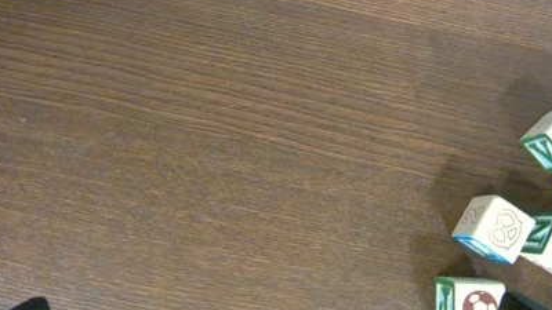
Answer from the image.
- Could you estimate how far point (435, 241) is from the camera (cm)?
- 29.3 centimeters.
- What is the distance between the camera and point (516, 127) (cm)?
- 30.8 centimeters.
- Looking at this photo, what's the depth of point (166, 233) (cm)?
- 28.5 centimeters.
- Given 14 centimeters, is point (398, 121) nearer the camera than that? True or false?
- False.
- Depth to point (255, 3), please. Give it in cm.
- 31.4 centimeters.
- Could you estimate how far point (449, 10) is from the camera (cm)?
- 32.0 centimeters.
